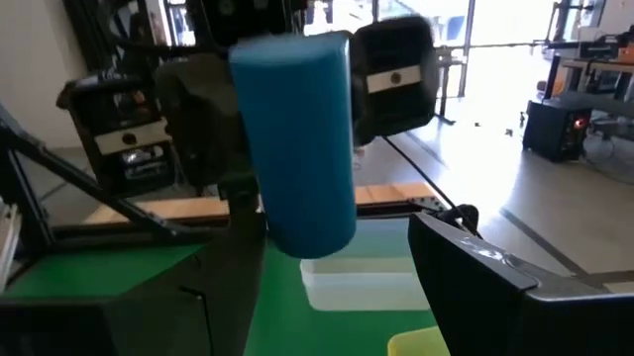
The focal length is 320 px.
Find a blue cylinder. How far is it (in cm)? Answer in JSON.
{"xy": [289, 67], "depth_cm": 7.4}
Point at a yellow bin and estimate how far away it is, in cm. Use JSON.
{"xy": [421, 342], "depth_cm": 30.8}
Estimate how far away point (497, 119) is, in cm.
398.7
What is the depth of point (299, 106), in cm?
7.8
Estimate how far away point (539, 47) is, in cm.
349.0
